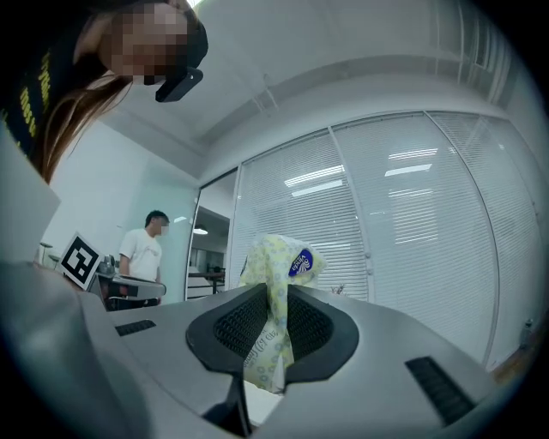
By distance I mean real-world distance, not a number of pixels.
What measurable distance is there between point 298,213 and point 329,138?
811mm

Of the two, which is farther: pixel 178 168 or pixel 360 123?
pixel 178 168

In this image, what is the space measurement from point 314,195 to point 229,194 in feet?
7.276

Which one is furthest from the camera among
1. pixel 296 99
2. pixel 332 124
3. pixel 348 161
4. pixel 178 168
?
pixel 178 168

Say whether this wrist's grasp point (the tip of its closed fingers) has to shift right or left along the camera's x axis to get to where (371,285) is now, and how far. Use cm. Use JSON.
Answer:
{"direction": "right", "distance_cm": 54.6}

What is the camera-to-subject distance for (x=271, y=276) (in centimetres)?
10.4

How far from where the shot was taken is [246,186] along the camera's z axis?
55.11 inches

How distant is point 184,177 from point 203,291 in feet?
6.878

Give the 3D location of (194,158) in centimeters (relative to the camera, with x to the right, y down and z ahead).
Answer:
(-151.4, -113.5, 208.4)

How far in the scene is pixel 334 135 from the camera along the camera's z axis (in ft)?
3.367

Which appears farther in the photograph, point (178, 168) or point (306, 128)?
point (178, 168)

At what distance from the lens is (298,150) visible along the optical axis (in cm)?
121.2

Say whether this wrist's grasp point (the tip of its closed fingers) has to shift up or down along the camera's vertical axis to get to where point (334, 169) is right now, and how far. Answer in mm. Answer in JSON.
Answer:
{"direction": "up", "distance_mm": 449}

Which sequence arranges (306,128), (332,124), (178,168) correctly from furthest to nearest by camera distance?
(178,168) > (306,128) > (332,124)

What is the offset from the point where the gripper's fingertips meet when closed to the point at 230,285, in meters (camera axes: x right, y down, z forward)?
(-0.399, 0.555, 0.967)

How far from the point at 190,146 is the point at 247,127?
112.6cm

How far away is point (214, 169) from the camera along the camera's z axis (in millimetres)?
1874

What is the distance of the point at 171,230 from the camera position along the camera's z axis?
1.463m

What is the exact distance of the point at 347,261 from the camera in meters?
0.706

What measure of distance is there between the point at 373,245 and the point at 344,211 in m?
0.289

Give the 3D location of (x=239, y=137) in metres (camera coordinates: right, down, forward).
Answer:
(-0.565, -1.303, 1.855)

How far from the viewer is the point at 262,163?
1.410 metres

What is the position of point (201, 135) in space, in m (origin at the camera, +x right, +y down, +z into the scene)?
(-1.403, -1.574, 2.031)

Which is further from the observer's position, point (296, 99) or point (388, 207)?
point (296, 99)

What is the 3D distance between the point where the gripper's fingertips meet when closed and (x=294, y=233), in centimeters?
85.6

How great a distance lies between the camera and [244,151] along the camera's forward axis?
1.621 metres

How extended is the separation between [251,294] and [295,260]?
0.161ft
